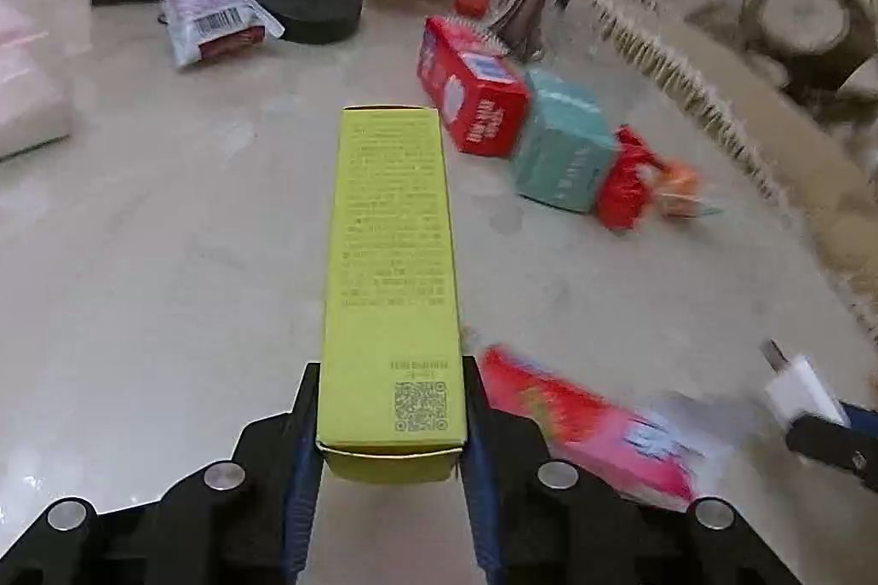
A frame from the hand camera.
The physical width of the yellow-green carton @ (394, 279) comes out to 2.8 centimetres.
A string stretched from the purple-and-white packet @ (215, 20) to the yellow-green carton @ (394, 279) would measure 27.4 centimetres.
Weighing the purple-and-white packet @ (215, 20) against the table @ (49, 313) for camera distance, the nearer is the table.
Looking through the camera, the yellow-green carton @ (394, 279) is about 11.0 centimetres away.
